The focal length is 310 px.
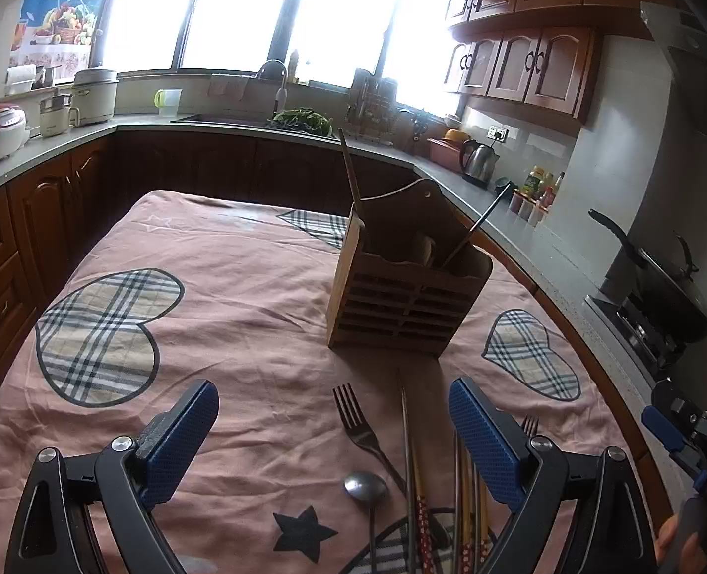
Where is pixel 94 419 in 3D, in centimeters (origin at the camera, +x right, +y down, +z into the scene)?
(-20.6, 10.6, 16.2)

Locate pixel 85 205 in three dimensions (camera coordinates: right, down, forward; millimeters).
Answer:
(-1114, -359, 882)

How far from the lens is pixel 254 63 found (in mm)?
1511

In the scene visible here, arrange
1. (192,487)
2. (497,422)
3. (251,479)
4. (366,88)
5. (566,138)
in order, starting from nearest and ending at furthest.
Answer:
(497,422) → (192,487) → (251,479) → (566,138) → (366,88)

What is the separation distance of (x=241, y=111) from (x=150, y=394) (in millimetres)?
1778

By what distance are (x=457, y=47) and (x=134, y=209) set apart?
196.4 centimetres

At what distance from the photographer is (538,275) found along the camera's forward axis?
2.018 feet

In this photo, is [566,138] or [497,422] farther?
[566,138]

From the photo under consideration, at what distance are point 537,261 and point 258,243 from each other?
0.637 m

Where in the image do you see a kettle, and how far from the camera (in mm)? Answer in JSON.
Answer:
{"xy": [479, 160], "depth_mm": 1386}

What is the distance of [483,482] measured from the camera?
22.4 cm

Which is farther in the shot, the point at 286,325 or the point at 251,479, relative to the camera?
the point at 286,325

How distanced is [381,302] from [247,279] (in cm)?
18.2

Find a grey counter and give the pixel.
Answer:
[42,144]

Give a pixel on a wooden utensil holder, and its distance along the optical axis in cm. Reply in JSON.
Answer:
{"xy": [408, 286], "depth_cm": 29.5}

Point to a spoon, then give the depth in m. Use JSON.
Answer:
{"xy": [365, 485], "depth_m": 0.205}

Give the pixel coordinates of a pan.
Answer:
[664, 286]

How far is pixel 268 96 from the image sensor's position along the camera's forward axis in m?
1.480

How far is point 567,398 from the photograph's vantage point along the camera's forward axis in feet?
1.127

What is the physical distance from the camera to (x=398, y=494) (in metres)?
0.205

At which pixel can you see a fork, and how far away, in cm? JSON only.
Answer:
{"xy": [359, 428], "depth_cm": 25.2}

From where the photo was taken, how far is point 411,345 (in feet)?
1.131

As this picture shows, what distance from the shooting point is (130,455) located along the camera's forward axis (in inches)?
2.24
